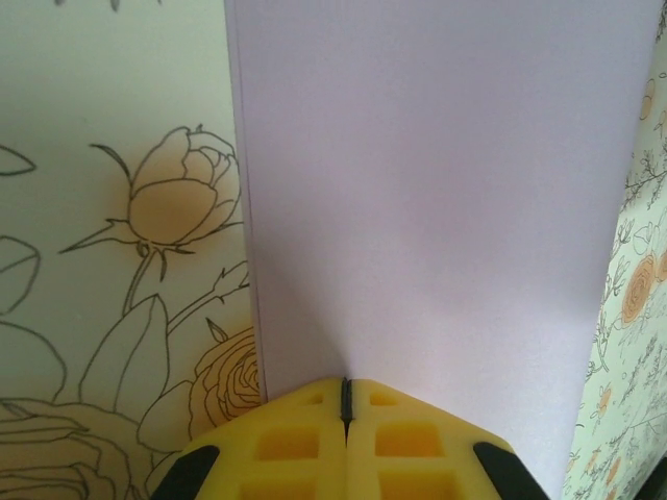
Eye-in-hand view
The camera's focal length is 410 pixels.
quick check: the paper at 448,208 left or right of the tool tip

I'm going with right.

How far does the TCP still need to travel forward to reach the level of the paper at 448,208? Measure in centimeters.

About 2.3 cm.

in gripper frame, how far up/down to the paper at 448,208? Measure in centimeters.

You'd move 3.8 cm up.

